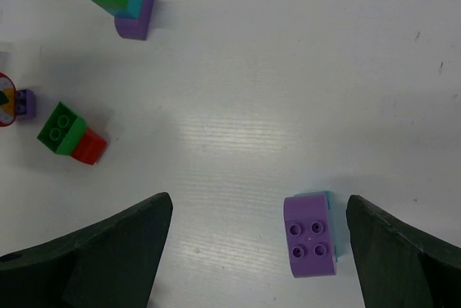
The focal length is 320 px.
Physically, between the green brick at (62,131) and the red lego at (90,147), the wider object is the green brick.
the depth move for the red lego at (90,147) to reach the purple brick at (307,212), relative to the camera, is closer
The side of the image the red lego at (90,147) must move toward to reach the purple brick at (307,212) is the right.
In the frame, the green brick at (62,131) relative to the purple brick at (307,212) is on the left.
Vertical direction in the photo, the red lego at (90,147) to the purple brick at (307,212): down.
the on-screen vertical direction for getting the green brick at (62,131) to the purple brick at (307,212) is down
